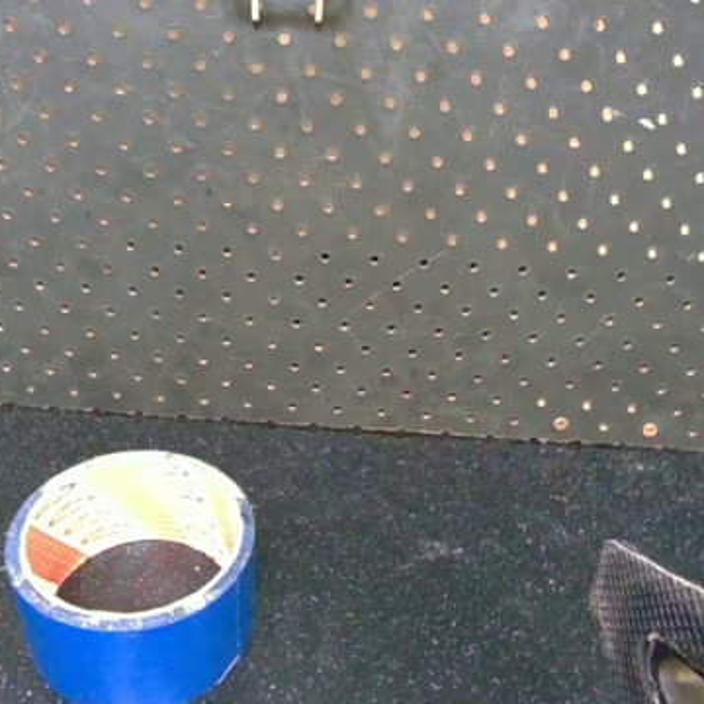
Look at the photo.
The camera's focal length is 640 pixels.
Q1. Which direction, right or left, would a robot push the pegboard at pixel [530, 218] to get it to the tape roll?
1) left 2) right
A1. 1

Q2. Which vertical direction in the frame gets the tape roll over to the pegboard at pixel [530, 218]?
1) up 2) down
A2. 1

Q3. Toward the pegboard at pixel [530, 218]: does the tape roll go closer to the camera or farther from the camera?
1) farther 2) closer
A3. 1

